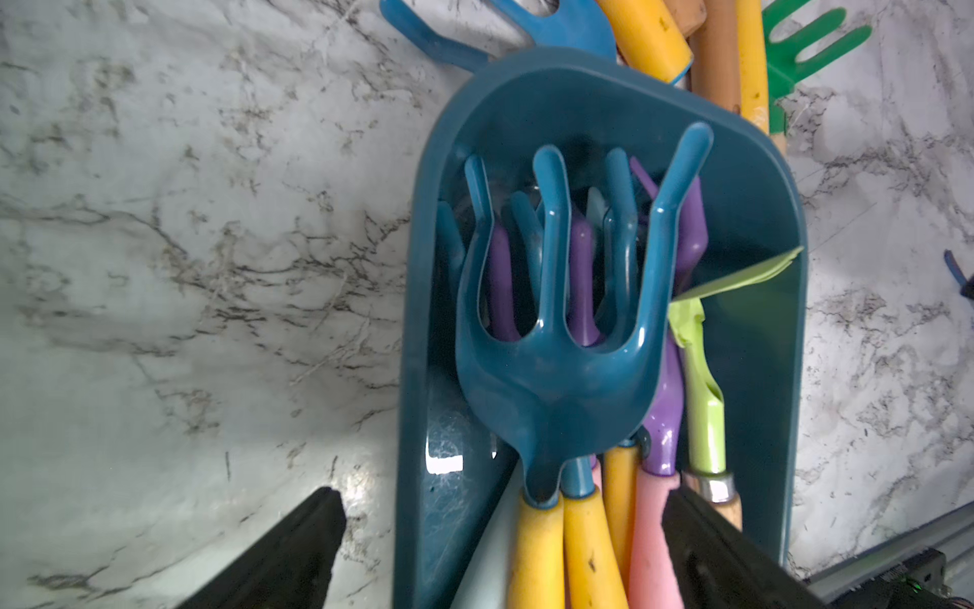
Suppose the dark teal rake @ [554, 369] is rotated so it points at the lime-green rake @ [703, 422]. Does it then point right or left in the camera's view?
1: right
2: left
=> 1: right
To push the lime-green rake @ [703, 422] closer to the dark teal rake @ [554, 369], which way in the camera image should the gripper shove it, right or left?
1: right
2: left
=> 2: left
